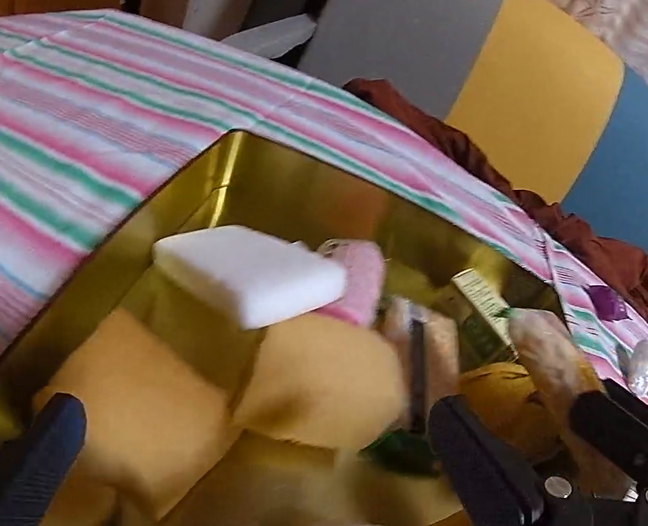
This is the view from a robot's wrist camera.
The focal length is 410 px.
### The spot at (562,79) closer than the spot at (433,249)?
No

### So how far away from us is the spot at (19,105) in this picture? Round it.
27 cm

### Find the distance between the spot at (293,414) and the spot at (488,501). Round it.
9 cm

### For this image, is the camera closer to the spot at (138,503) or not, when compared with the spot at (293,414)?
Yes

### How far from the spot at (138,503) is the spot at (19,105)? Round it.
35 cm

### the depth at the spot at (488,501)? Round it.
8 cm

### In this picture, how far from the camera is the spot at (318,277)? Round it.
17 cm

